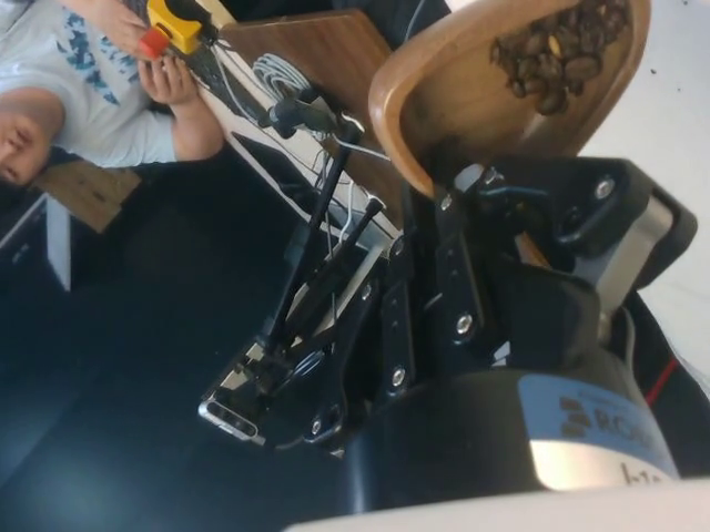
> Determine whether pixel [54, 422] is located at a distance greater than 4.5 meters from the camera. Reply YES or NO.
NO
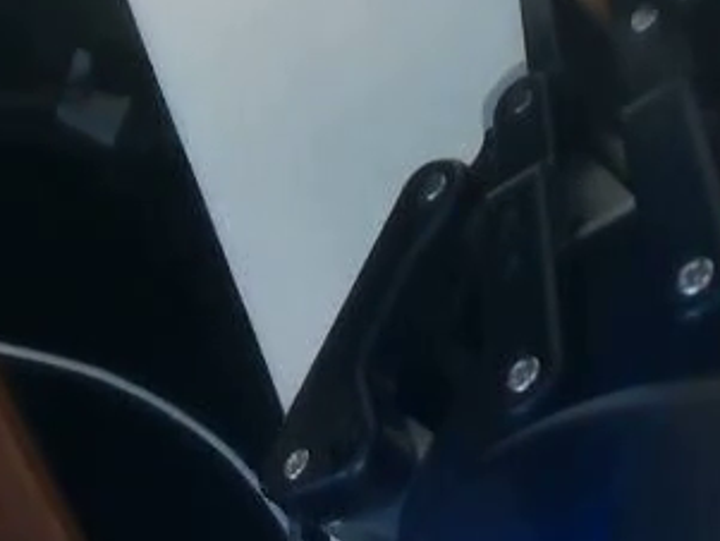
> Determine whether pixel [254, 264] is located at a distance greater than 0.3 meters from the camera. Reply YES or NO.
YES
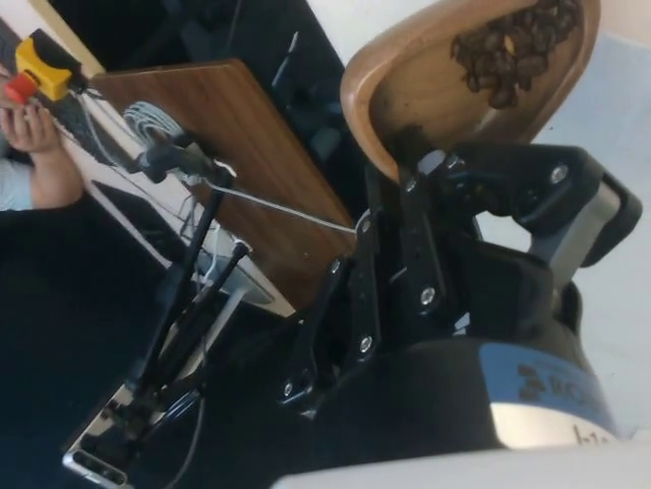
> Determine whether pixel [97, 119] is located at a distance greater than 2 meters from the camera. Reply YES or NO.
NO
